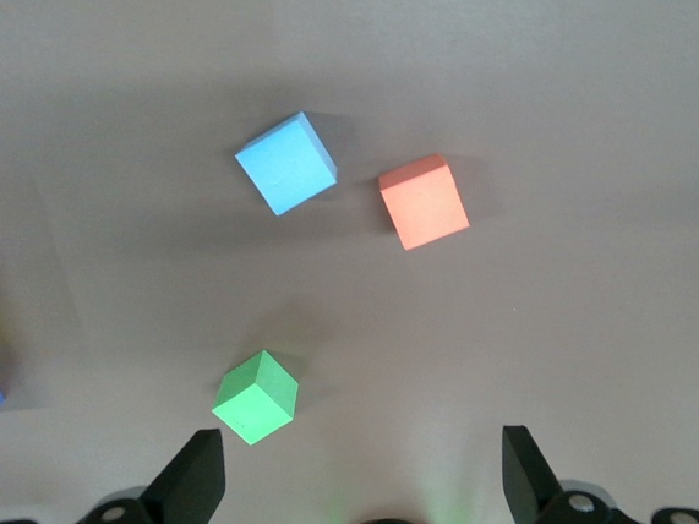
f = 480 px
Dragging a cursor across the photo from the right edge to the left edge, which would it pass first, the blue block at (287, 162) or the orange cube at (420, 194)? The orange cube.
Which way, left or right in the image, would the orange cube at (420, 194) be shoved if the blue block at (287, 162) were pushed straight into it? Right.
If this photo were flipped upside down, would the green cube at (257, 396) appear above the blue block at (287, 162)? Yes.
